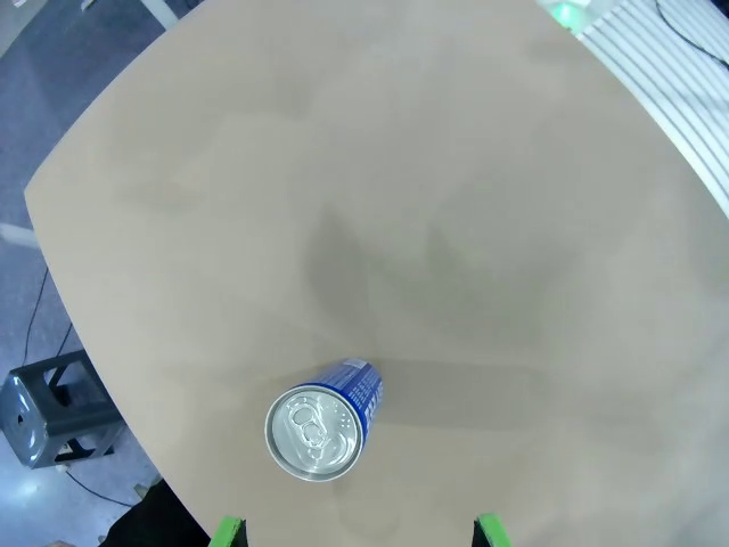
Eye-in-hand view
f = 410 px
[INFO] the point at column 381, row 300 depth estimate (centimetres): 33.2
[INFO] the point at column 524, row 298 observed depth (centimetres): 31.8
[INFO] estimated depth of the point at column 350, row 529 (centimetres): 39.3
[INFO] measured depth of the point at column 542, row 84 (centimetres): 28.0
